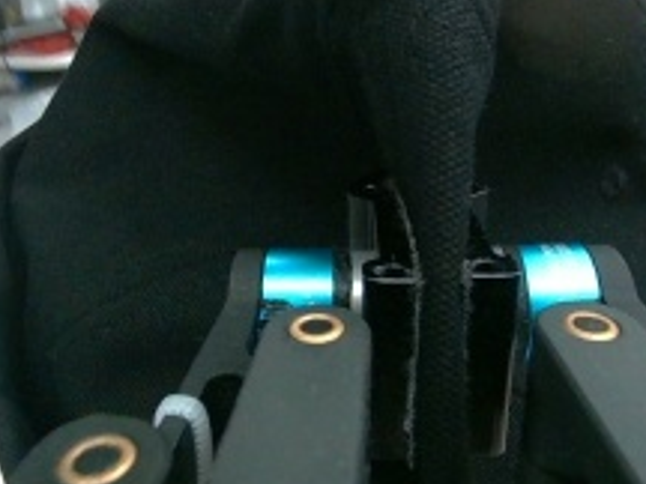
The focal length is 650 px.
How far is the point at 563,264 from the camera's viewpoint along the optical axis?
0.286 ft

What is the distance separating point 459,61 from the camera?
0.082 meters

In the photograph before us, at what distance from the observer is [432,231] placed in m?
0.085

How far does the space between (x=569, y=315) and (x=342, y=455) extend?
35mm

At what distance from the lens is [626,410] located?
0.199 feet

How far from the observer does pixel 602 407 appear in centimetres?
6.1

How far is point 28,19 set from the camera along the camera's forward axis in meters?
2.868

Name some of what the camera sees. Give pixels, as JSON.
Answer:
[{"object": "cap", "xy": [201, 171]}]

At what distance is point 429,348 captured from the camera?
87 mm

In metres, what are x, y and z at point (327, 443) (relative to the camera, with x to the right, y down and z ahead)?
(0.000, 0.017, 0.058)

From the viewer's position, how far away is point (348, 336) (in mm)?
72

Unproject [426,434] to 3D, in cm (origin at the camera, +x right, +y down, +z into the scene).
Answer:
(1.4, 2.6, 9.0)
